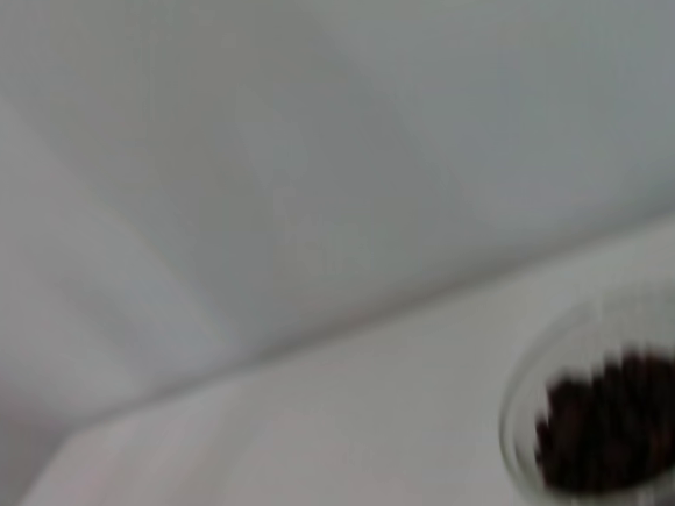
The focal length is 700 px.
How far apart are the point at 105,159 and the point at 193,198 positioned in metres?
0.073

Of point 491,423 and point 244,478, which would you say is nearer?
point 491,423

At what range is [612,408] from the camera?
0.758 feet

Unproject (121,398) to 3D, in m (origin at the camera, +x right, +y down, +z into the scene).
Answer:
(-0.239, 0.161, 0.793)

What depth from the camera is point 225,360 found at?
2.207ft

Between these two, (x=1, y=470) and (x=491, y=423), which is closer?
(x=491, y=423)

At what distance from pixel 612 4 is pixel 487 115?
0.089 metres

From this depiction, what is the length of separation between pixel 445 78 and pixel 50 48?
0.883 feet

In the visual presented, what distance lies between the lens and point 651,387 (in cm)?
22.7

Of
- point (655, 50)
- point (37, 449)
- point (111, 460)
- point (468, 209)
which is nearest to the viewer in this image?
point (655, 50)

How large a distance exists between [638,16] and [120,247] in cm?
43.7

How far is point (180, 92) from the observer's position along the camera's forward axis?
47.1 cm

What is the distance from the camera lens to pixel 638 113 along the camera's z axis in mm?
376

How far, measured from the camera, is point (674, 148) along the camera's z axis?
381mm

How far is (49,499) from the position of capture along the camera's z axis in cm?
79.4

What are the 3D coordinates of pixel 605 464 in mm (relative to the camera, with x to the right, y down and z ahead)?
(83, 65, 216)

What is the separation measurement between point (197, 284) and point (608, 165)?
1.156 ft

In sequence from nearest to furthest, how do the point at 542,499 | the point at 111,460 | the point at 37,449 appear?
the point at 542,499 < the point at 111,460 < the point at 37,449

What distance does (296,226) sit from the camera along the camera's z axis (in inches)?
20.53

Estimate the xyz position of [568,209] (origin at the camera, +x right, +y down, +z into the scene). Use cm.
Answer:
(14.1, -2.6, 43.0)

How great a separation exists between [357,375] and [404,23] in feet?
0.826

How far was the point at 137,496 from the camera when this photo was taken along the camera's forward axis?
0.639m

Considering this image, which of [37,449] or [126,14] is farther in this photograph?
[37,449]
